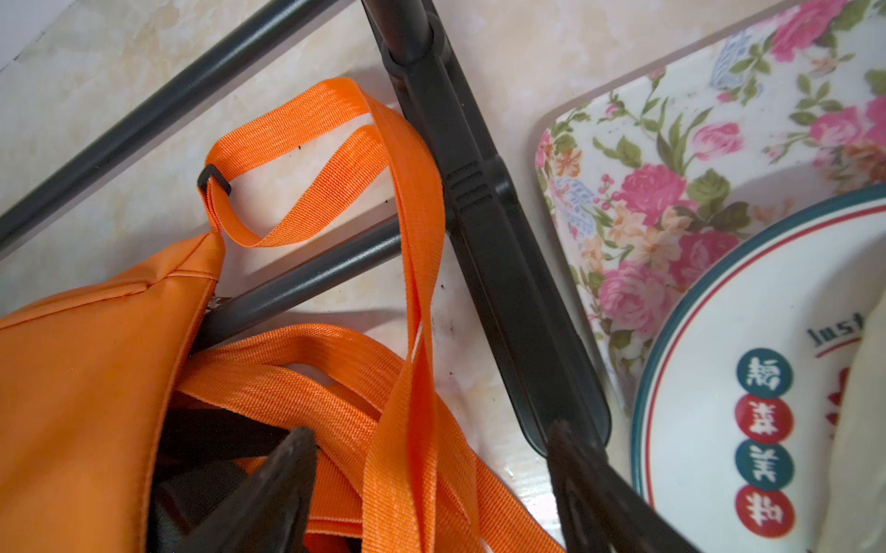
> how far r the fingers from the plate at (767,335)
13.9 cm
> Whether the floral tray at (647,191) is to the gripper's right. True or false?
true
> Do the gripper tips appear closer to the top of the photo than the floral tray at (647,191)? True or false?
false
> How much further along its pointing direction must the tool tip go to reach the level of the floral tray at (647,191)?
9.1 cm
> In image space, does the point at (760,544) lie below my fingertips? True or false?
true
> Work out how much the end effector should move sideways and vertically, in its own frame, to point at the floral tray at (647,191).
10.1 cm right / 5.0 cm up
